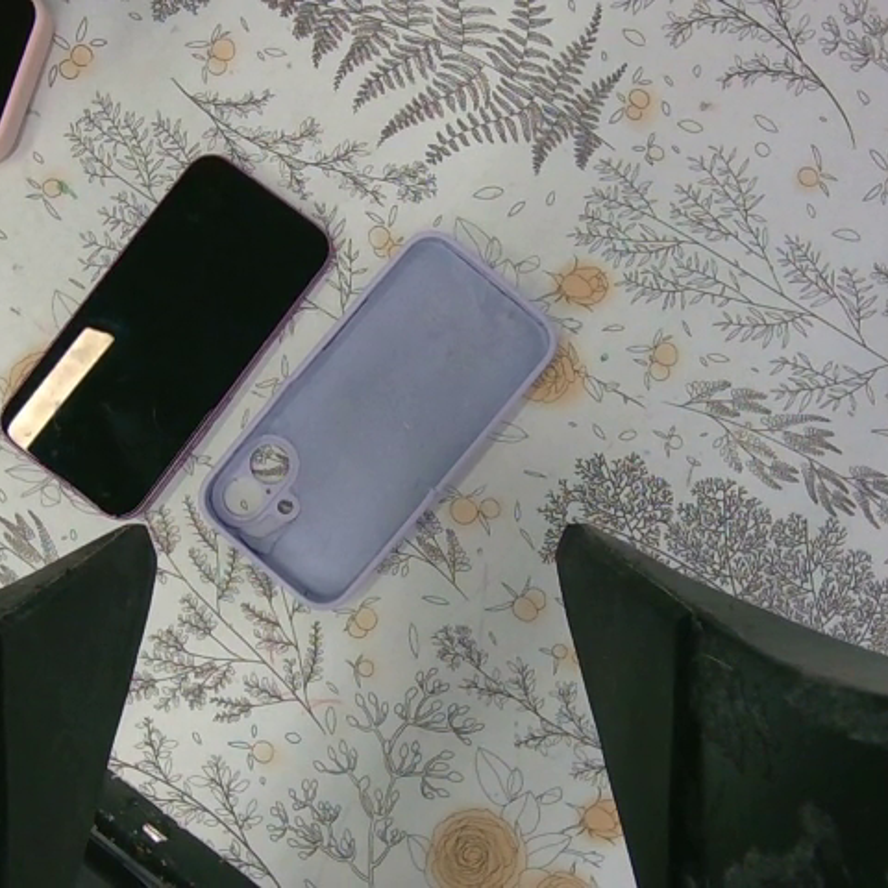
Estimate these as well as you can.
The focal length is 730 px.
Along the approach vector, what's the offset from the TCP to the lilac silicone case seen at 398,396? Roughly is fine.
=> 5 inches
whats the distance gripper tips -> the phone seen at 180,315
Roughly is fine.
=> 7 inches
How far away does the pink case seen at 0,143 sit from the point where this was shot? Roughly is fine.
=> 12 inches
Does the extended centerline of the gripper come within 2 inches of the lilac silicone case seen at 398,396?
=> nope
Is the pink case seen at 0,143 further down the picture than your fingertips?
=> nope
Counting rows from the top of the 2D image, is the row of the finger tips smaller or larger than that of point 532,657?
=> smaller
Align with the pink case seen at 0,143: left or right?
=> left
